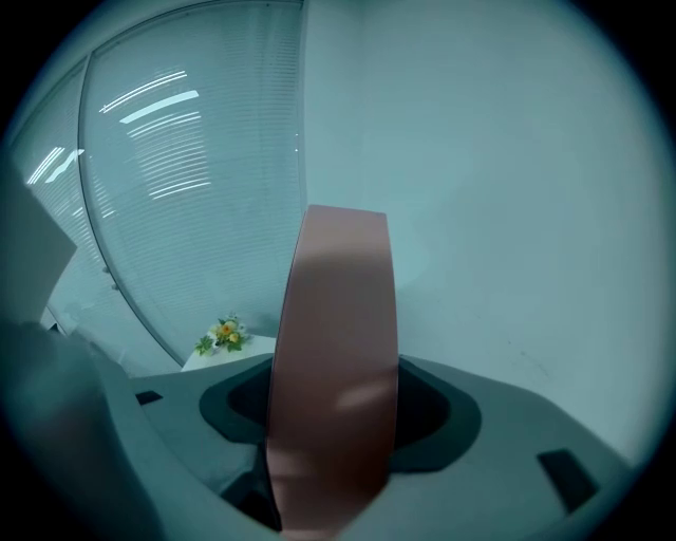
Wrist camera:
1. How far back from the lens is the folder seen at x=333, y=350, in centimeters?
7.5
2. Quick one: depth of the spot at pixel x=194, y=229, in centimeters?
55.5
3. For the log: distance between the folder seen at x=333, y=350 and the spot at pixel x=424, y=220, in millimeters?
508
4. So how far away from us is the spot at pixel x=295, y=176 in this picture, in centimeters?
64.8
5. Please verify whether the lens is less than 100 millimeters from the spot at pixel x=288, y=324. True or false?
true
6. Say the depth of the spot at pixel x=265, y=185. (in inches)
24.2
